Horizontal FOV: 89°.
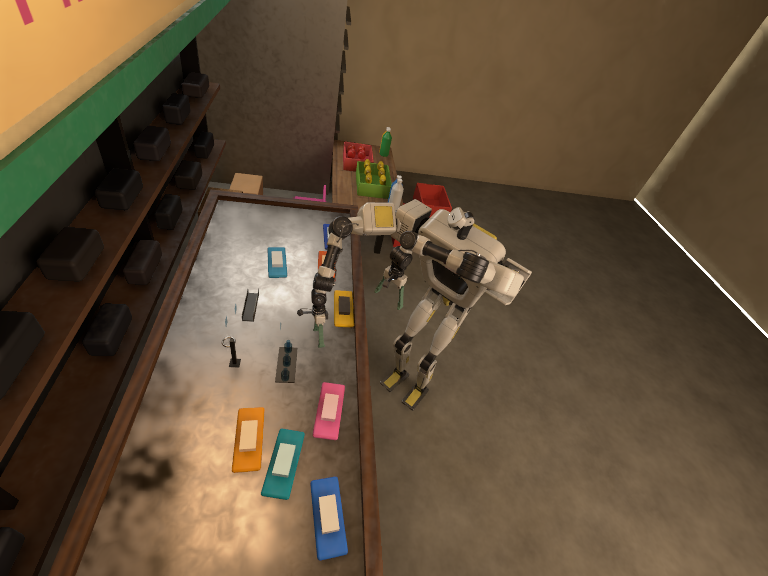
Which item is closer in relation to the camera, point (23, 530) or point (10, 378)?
point (10, 378)

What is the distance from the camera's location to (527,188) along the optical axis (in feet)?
18.39

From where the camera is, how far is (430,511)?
2.33 metres

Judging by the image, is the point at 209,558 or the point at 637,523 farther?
the point at 637,523

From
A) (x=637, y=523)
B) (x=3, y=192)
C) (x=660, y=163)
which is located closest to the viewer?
(x=3, y=192)

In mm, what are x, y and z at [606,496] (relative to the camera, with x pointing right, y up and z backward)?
(1474, -1381, -2593)

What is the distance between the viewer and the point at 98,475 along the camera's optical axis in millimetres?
1404

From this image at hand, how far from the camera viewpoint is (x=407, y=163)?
5.21 meters

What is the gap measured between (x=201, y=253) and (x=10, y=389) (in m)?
1.24

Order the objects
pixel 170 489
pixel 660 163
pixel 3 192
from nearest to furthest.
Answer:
pixel 3 192 → pixel 170 489 → pixel 660 163

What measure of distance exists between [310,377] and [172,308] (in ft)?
2.59

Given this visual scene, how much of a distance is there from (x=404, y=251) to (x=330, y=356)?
0.72 m

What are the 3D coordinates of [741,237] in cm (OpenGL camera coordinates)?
(412.3, 58.2, -451.5)

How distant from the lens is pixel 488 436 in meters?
2.74

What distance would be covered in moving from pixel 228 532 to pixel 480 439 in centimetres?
181.3

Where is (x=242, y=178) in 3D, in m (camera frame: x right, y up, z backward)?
(-1.466, 1.134, -4.056)

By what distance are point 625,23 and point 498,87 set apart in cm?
141.9

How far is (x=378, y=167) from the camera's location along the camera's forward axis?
3.69 meters

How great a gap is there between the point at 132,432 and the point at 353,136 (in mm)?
4184

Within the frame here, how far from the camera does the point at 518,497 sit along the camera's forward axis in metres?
2.48

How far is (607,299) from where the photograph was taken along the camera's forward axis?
410.9 centimetres

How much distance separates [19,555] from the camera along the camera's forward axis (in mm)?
1306
